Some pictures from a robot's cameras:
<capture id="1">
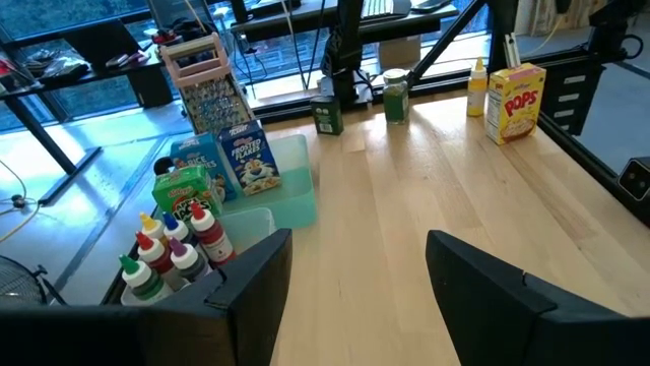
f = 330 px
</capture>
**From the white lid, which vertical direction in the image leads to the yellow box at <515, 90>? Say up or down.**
Up

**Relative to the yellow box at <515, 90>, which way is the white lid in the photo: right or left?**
Left

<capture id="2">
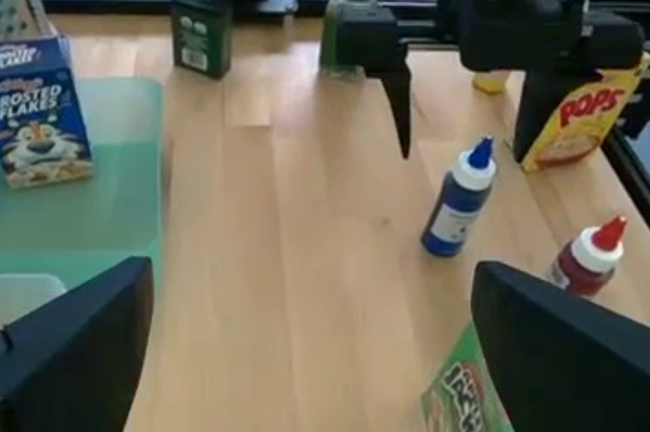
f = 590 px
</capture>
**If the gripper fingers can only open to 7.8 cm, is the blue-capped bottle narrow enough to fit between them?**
Yes

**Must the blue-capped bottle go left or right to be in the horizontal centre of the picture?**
Left

